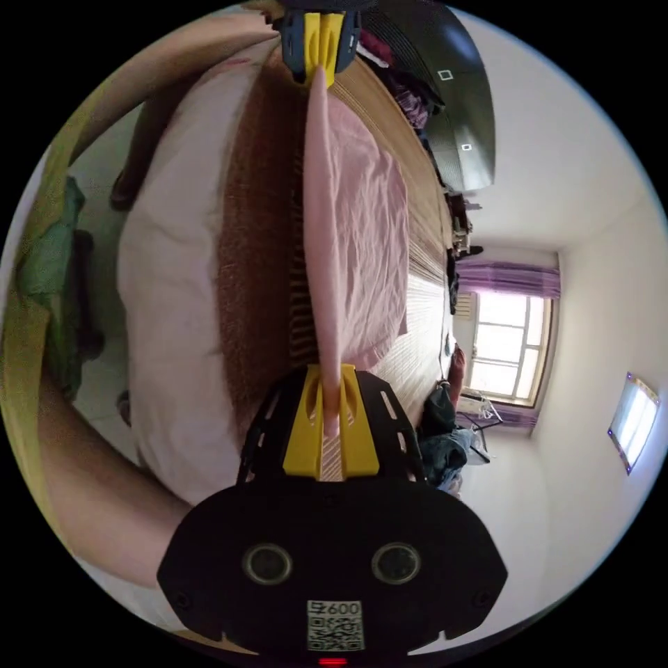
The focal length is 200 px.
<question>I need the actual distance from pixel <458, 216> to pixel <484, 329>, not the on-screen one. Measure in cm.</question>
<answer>about 303.9cm</answer>
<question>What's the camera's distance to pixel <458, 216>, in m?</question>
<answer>about 2.164m</answer>
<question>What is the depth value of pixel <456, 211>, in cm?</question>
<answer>about 214.1cm</answer>
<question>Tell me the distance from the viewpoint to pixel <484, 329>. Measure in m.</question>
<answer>about 3.958m</answer>
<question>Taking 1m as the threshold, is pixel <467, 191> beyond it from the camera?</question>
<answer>yes</answer>
